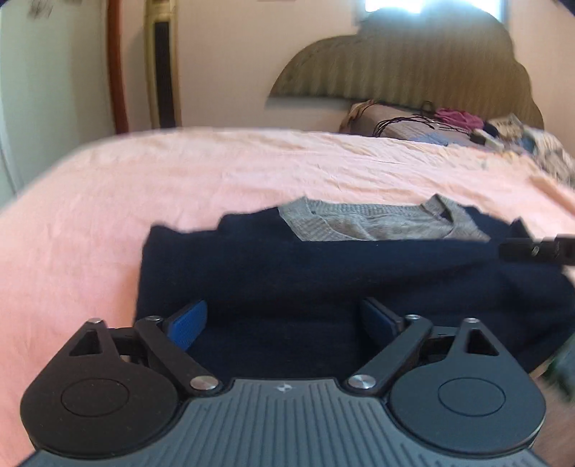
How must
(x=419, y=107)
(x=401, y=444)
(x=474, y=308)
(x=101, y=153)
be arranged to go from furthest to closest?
(x=419, y=107) → (x=101, y=153) → (x=474, y=308) → (x=401, y=444)

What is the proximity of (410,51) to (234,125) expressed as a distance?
3.069ft

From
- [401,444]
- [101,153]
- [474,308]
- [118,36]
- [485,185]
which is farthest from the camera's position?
[118,36]

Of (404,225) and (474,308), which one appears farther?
(404,225)

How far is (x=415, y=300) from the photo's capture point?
0.488 ft

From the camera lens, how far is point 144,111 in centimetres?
105.5

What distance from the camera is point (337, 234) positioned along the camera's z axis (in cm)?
21.1

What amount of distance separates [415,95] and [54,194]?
1.437m

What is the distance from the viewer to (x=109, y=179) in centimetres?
29.8

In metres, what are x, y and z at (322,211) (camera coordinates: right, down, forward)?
(0.035, -0.026, 0.239)

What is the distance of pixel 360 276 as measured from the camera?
0.513 feet

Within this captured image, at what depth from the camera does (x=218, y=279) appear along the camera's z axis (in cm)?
14.7

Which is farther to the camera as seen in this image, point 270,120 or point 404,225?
point 270,120

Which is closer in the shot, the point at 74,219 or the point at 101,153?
the point at 74,219

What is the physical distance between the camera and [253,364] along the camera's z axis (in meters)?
0.117

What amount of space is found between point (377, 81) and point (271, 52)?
50.4 cm

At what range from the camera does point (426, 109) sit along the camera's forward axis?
1133 mm

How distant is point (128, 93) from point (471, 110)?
1.824m

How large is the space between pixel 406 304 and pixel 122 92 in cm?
137.4

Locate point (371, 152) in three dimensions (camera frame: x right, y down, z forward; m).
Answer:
(0.144, -0.142, 0.408)

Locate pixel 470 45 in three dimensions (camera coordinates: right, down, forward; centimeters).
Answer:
(101.0, -104.6, 88.9)

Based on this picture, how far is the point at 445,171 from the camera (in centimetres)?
36.6

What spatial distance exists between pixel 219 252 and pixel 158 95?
3.190 ft
